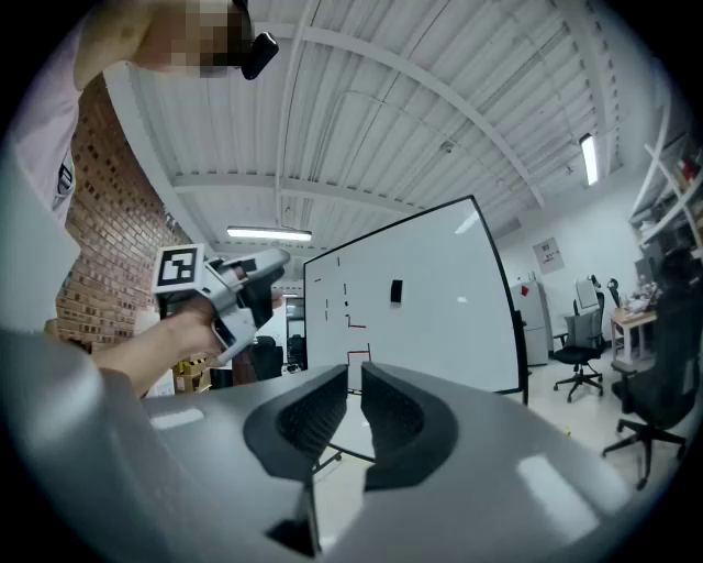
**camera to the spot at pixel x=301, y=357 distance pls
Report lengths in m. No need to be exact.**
5.03 m.

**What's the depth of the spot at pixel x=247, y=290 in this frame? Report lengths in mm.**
210 mm.

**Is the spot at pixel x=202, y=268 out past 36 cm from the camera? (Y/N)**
N.

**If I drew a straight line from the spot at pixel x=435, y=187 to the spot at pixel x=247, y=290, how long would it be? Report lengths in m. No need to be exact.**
2.63 m.

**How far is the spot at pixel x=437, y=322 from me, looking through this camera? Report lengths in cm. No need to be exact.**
67 cm.

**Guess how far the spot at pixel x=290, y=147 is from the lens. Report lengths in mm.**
1359 mm.

